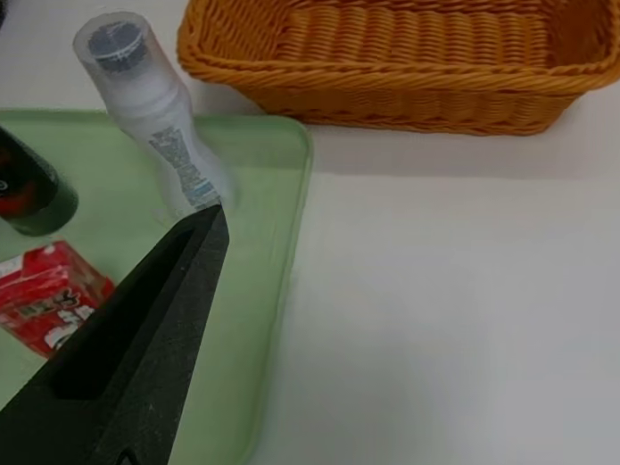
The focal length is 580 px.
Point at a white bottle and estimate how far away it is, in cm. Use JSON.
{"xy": [119, 53], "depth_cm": 28.1}
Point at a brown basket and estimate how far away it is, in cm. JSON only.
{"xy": [417, 27], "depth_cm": 48.8}
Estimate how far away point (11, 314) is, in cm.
29.5
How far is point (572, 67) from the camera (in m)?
0.349
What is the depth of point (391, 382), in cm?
34.9
